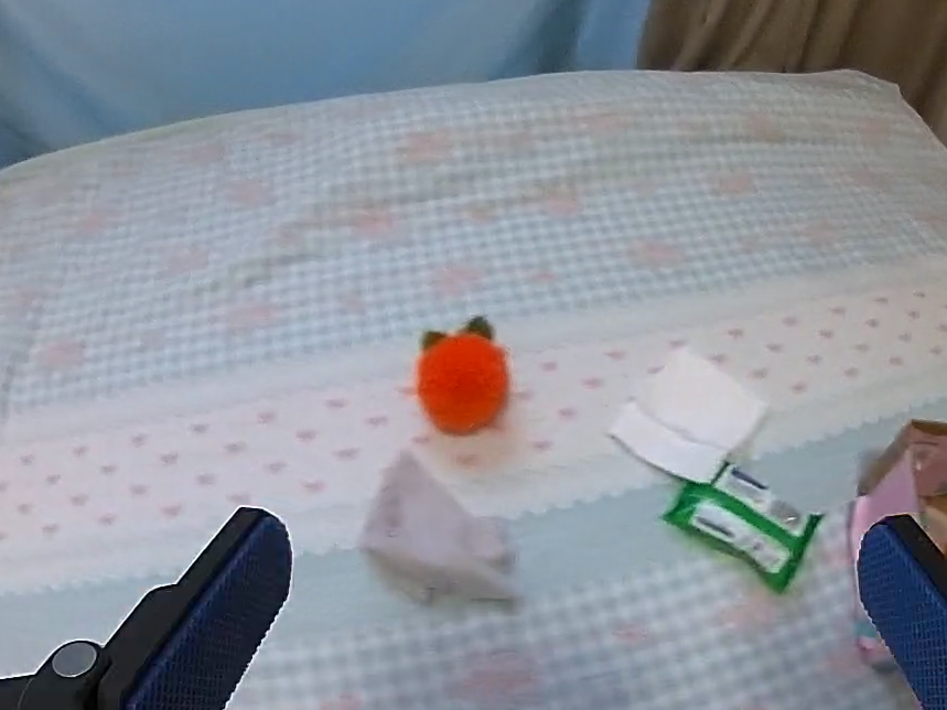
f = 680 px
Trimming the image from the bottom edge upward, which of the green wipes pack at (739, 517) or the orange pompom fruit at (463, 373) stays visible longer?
the orange pompom fruit
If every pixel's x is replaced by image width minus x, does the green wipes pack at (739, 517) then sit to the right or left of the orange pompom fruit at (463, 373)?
left
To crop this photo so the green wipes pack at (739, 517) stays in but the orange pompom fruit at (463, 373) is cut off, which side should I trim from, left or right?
left
